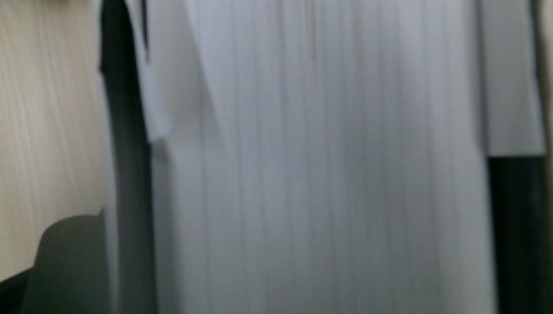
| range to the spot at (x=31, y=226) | 23.1 centimeters |
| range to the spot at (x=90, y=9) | 23.6 centimeters |
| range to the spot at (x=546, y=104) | 26.1 centimeters |
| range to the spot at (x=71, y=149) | 23.4 centimeters |
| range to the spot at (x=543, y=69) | 26.1 centimeters |
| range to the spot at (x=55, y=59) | 23.4 centimeters |
